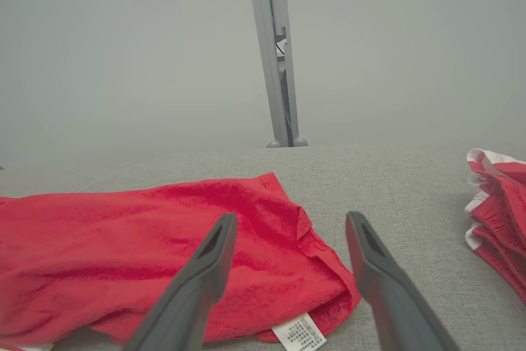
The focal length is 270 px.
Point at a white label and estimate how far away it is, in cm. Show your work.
Position in the image: (299, 334)
Edges: (284, 346), (315, 325)
Apparent size = √((315 − 284)² + (346 − 325)²) = 37 px
Physical size ≈ 2.5 cm
Distance = focal length × physical size ÷ apparent size = 270 × 2.5 ÷ 37 = 18.2 cm
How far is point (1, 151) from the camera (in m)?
0.846
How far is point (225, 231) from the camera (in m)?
0.092
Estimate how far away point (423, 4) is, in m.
0.531
